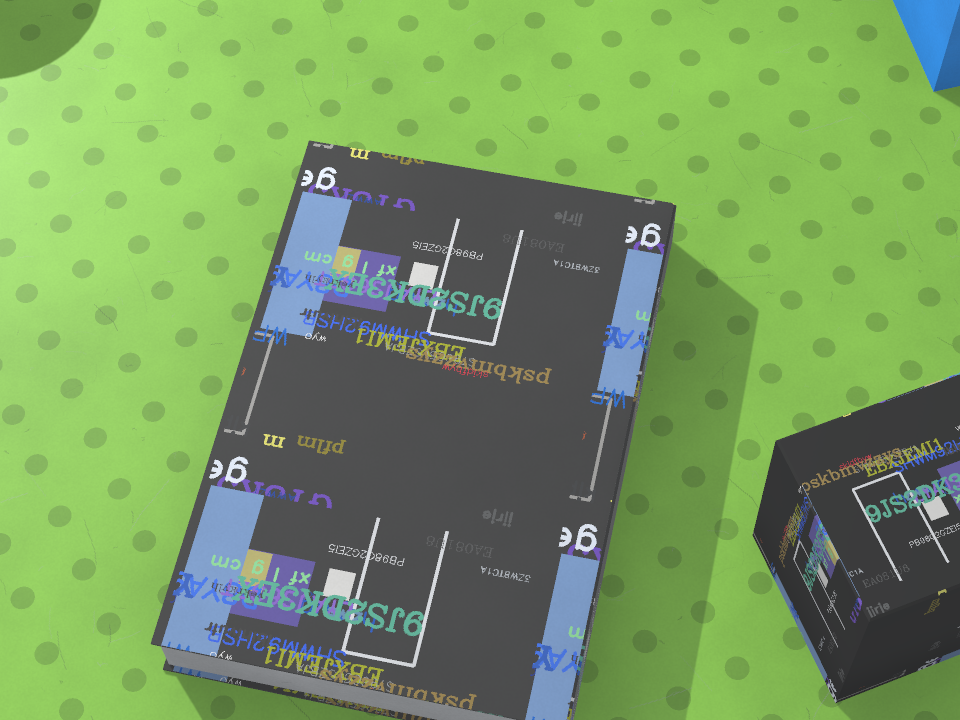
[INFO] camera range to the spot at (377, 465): 26.0 inches
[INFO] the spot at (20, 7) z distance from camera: 30.9 inches
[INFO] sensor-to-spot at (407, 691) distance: 24.5 inches
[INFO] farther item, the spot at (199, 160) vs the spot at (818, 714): The spot at (199, 160)
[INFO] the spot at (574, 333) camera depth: 26.9 inches
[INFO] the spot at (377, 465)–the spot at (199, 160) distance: 6.2 inches
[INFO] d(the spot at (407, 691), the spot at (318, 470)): 3.2 inches
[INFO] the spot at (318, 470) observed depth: 26.0 inches
